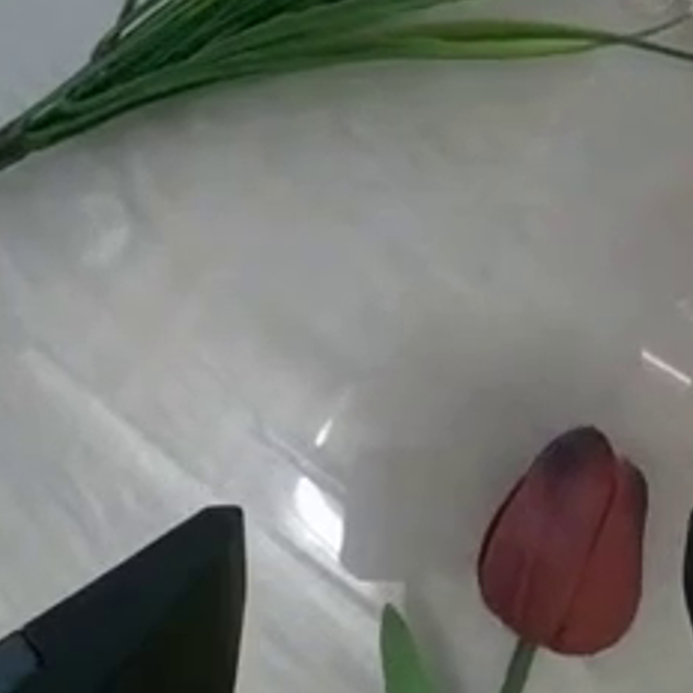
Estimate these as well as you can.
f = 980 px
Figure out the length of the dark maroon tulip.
0.047 m

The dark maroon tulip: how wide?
0.033 m

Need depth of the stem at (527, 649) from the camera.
0.221 m

